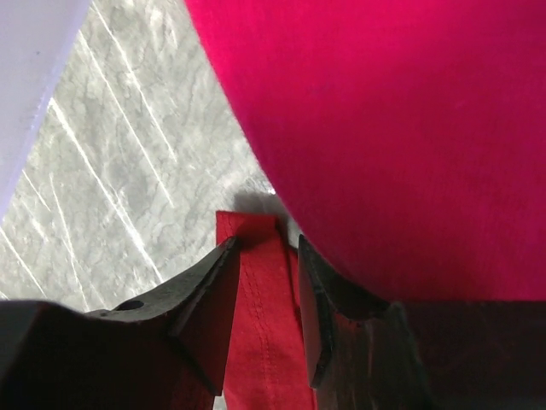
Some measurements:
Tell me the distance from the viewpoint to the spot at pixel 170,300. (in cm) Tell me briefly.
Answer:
Close to 7.8 cm.
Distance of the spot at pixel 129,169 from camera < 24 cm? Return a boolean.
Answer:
true
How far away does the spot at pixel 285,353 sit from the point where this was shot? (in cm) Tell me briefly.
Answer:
Depth: 17.9 cm.
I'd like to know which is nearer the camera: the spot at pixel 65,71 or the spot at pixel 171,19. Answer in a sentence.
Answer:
I'd say the spot at pixel 171,19.
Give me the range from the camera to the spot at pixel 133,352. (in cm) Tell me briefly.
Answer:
About 5.1 cm from the camera.
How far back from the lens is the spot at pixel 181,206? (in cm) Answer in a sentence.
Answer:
That's 17.3 cm.
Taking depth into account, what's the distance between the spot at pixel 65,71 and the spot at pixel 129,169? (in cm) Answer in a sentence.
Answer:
I get 5.7 cm.
